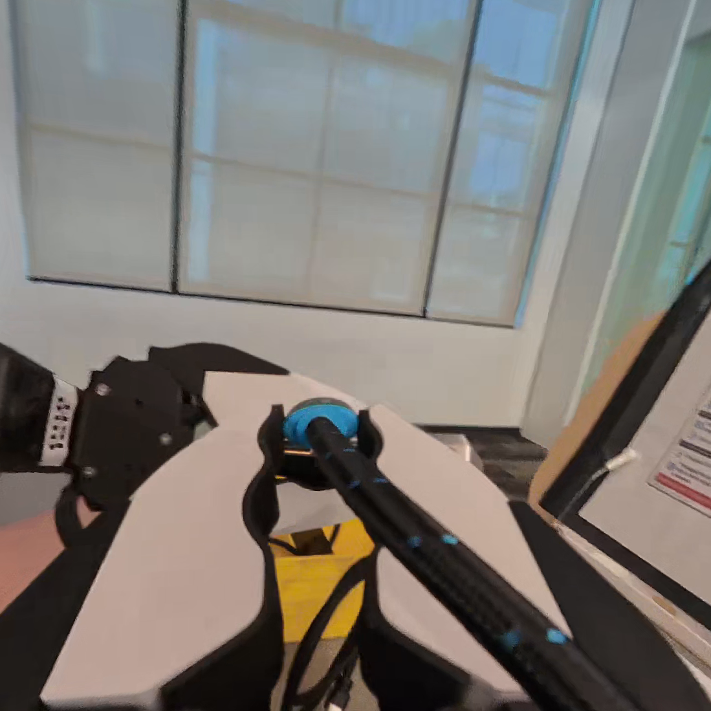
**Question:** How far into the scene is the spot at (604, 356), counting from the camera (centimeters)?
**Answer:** The camera sees the spot at (604, 356) at a depth of 363.2 cm.

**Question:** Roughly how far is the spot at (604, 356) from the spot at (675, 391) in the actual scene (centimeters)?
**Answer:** The 3D distance between the spot at (604, 356) and the spot at (675, 391) comes to 348.6 cm.

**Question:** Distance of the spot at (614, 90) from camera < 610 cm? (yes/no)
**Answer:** yes

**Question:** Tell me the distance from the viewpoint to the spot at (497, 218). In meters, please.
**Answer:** Seen from the camera, the spot at (497, 218) lies at a depth of 3.527 m.

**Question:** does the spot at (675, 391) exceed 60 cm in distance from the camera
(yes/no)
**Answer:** no

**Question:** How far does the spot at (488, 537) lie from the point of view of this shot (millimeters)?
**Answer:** Measured from the camera, the spot at (488, 537) is 84 mm away.

